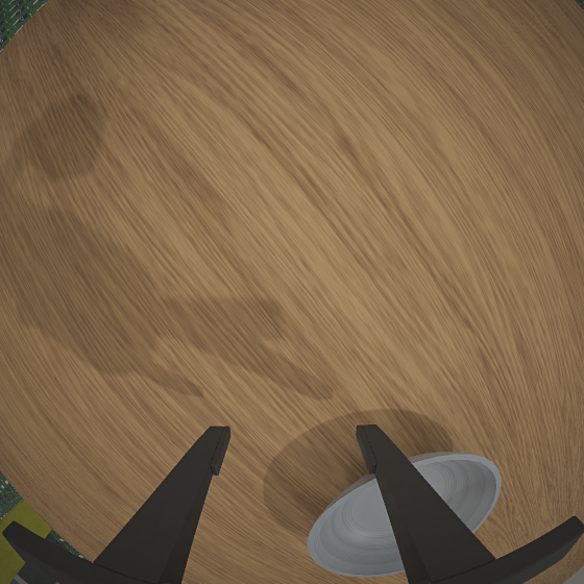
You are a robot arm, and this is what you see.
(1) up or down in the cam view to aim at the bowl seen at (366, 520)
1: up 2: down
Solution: 2
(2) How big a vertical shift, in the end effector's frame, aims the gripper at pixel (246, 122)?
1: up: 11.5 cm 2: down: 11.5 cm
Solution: 1
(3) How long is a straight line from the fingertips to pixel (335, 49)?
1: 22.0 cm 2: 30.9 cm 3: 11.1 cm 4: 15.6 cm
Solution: 4
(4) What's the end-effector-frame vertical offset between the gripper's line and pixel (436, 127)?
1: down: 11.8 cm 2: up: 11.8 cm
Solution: 2
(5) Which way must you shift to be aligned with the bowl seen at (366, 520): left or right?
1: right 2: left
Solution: 1
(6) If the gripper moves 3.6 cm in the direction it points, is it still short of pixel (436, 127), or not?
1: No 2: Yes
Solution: 1
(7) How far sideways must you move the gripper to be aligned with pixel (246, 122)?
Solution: Left: 1.8 cm.
